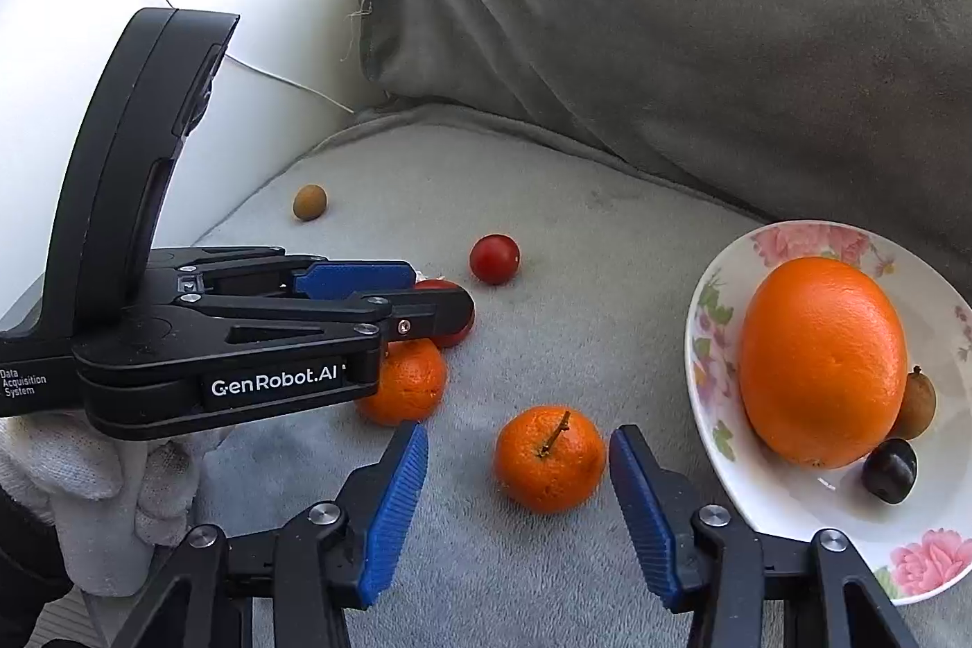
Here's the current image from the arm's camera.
Question: Determine the physical width of the small tangerine at pixel (550, 458). Answer in centimeters.
Answer: 3.6 cm

Question: please estimate depth for the small tangerine at pixel (550, 458)
Answer in centimeters.
Answer: 12.5 cm

